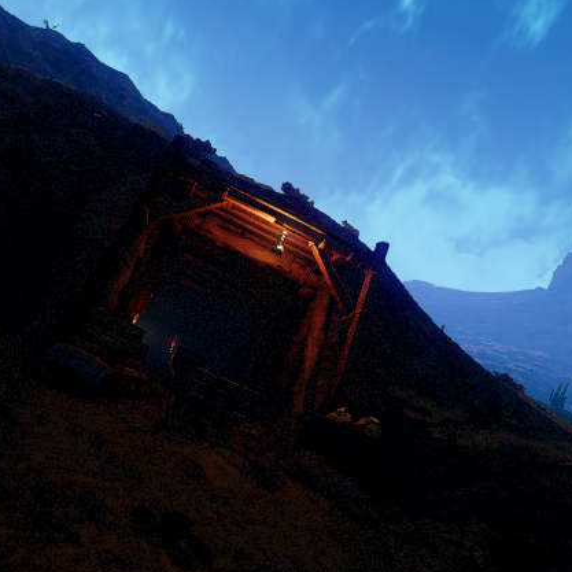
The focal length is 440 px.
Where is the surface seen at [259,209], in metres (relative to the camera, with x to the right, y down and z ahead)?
(-0.57, -1.48, 9.03)

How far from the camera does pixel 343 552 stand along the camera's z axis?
4846 millimetres

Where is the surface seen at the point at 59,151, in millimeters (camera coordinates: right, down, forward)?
(-5723, -3352, 10934)

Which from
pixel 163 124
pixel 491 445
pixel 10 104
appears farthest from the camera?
pixel 163 124

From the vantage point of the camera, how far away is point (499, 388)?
43.7 ft

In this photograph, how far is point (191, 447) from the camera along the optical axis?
228 inches

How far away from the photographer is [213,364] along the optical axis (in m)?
24.0

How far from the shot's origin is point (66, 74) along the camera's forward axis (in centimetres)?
3470

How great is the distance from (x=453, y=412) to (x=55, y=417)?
29.2 ft

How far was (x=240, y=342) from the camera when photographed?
1999 centimetres

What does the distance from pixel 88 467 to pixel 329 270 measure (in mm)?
6670

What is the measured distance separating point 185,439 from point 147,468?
158cm

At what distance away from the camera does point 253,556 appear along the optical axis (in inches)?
136

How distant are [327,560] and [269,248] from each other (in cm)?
831

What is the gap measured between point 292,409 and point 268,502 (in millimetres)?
4090

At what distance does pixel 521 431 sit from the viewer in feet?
37.4

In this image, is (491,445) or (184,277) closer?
(491,445)

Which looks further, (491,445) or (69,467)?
(491,445)

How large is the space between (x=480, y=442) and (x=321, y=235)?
4.97 meters

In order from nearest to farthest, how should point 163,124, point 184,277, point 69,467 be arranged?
point 69,467 < point 184,277 < point 163,124

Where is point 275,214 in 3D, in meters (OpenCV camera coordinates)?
(-0.27, -1.37, 9.10)

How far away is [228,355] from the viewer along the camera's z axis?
2071 centimetres
